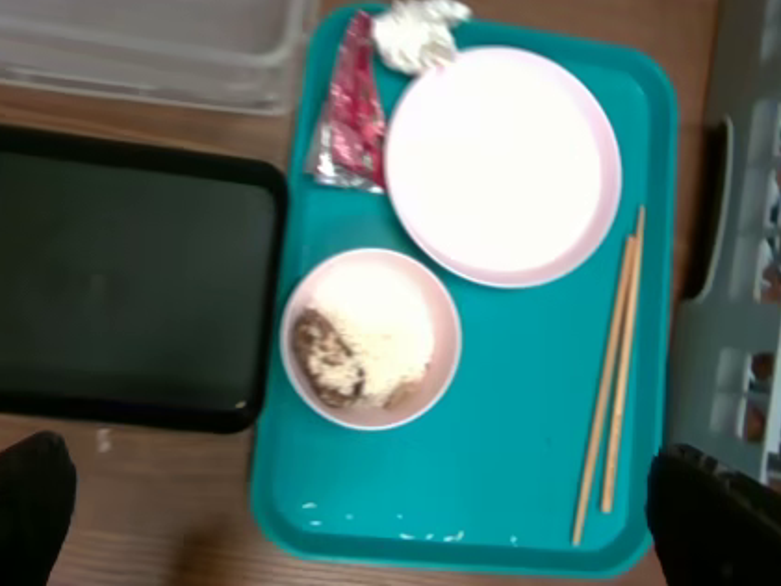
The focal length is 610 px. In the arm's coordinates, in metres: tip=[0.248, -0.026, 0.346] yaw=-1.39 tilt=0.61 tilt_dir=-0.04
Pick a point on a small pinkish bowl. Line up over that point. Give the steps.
Small pinkish bowl: at (355, 418)
Going straight down, the gripper lands at: (289, 367)
Offset right in the image ≈ 0.045 m
Offset up in the image ≈ -0.034 m
Image right, in the arm's axes = (cos(yaw), sin(yaw)) = (cos(-1.39), sin(-1.39)) = (0.180, -0.984)
Image up, in the arm's axes = (-sin(yaw), cos(yaw)) = (0.984, 0.180)
Move = offset right × image right + offset up × image up = 0.045 × (0.180, -0.984) + (-0.034) × (0.984, 0.180) = (-0.025, -0.050) m
New position = tip + move = (0.248, -0.026) + (-0.025, -0.050) = (0.223, -0.076) m
Distance to move = √((-0.025)² + (-0.050)²) = 0.056 m
Already lined up (within 0.02 m)? 0.056 ≥ 0.02, so no
